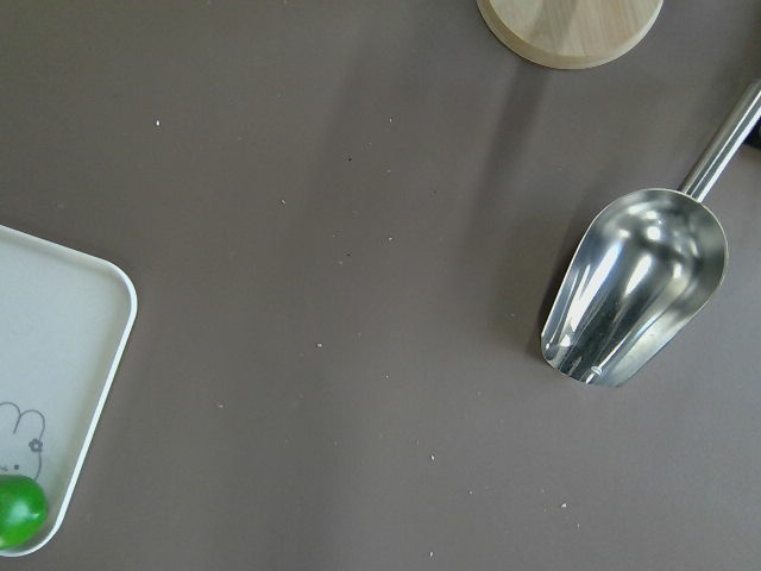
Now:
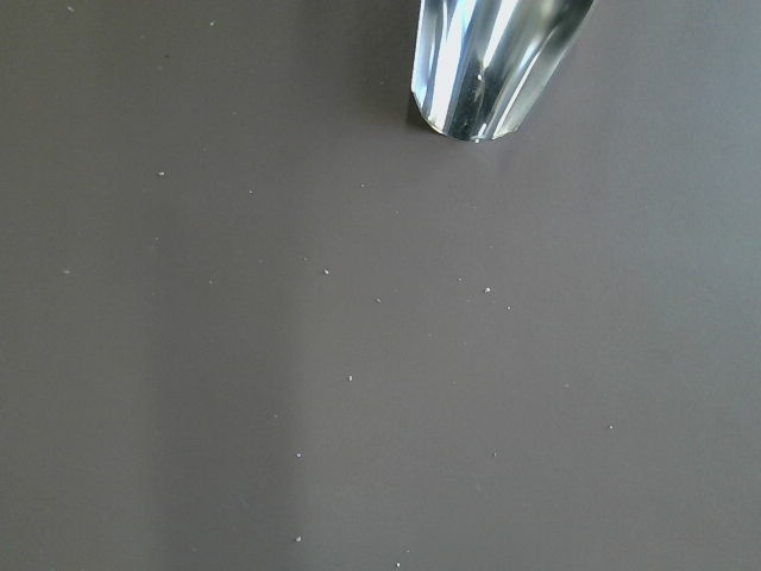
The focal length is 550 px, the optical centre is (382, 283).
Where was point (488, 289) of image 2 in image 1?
[564, 505]
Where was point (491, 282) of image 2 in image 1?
[568, 499]
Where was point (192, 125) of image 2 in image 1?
[353, 312]
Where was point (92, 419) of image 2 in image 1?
[204, 536]
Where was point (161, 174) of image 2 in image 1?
[319, 345]
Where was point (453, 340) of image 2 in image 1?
[526, 542]
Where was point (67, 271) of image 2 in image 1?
[220, 405]
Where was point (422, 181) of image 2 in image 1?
[528, 400]
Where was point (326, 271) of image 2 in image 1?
[432, 457]
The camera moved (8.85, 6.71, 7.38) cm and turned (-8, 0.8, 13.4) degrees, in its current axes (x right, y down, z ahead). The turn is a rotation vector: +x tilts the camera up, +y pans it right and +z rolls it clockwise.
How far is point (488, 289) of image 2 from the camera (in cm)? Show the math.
In image 1: (564, 505)
Lens distortion: small
Without the rotation = (564, 505) rotated by (8, -0.8, -13.4) degrees = (584, 375)
Shift in x = 584 - 488 = 96 px
Pixels from centre = 584 - 382 = 202 px
Depth = (focal length * move right - pixels from centre * move ahead) / shift = (550 * 8.85 - 202 * 7.38) / 96 = (4867.5 - 1490.76) / 96 = 3376.74 / 96 = 35.2 cm
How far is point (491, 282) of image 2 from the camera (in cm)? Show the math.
In image 1: (568, 499)
Lens distortion: small
Without the rotation = (568, 499) rotated by (8, -0.8, -13.4) degrees = (587, 369)
Shift in x = 587 - 491 = 96 px
Pixels from centre = 587 - 382 = 205 px
Depth = (focal length * move right - pixels from centre * move ahead) / shift = (550 * 8.85 - 205 * 7.38) / 96 = (4867.5 - 1512.9) / 96 = 3354.6 / 96 = 34.9 cm
